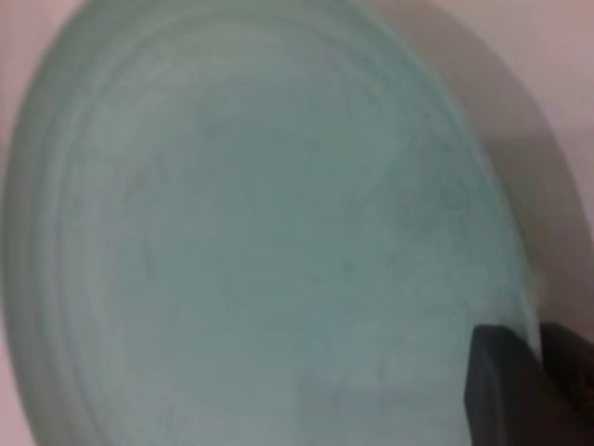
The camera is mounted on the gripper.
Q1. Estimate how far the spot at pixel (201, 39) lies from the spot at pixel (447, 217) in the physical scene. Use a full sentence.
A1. A straight line from the spot at pixel (447, 217) to the spot at pixel (201, 39) would be 11.1 cm long.

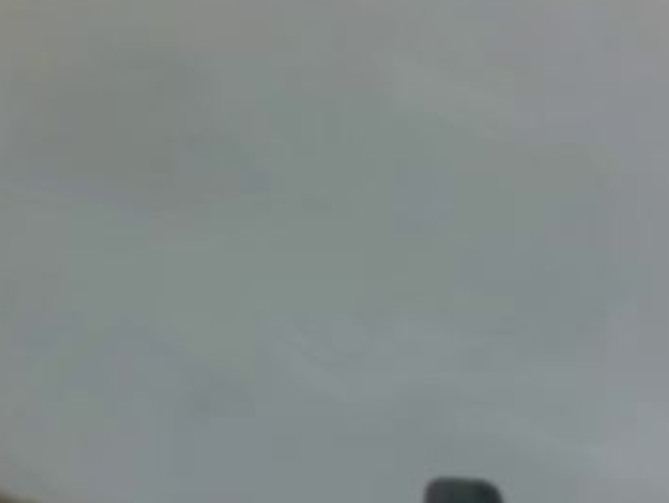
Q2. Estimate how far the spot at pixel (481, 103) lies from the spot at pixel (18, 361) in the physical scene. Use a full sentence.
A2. A straight line from the spot at pixel (18, 361) to the spot at pixel (481, 103) would be 20.3 cm long.

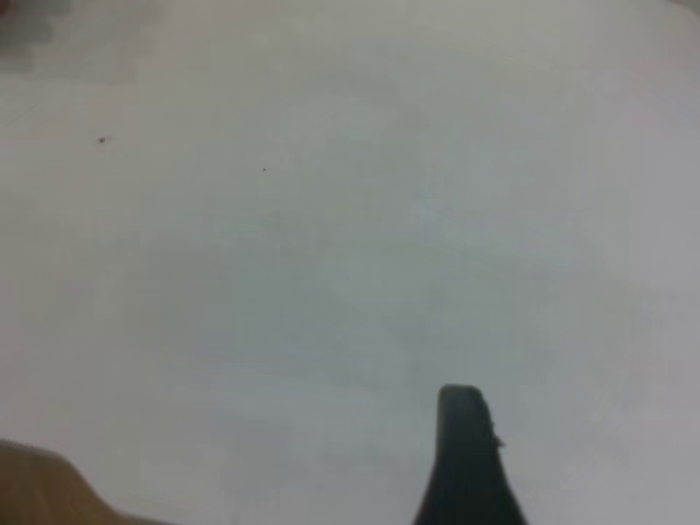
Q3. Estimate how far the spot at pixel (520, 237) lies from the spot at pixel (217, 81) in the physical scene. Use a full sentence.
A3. A straight line from the spot at pixel (217, 81) to the spot at pixel (520, 237) would be 28.7 cm long.

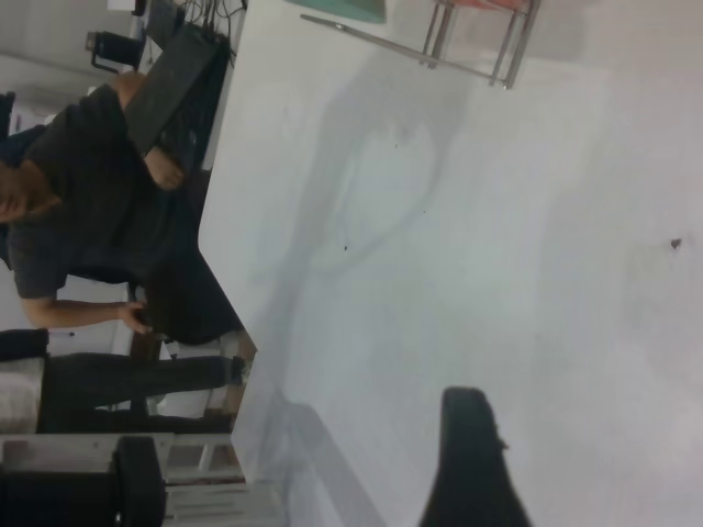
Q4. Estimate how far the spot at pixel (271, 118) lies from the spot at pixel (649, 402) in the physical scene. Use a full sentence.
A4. A straight line from the spot at pixel (649, 402) to the spot at pixel (271, 118) would be 53.6 cm long.

